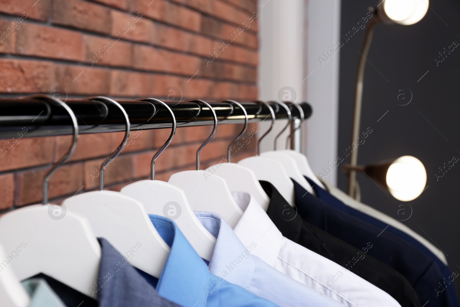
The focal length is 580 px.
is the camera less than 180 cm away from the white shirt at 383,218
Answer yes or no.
Yes.
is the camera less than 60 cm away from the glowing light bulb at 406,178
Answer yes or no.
No.
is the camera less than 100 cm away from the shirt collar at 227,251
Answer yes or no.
Yes.
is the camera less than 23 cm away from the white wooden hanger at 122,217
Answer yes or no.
No.
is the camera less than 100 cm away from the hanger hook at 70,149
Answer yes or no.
Yes.
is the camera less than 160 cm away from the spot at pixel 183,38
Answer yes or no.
Yes.
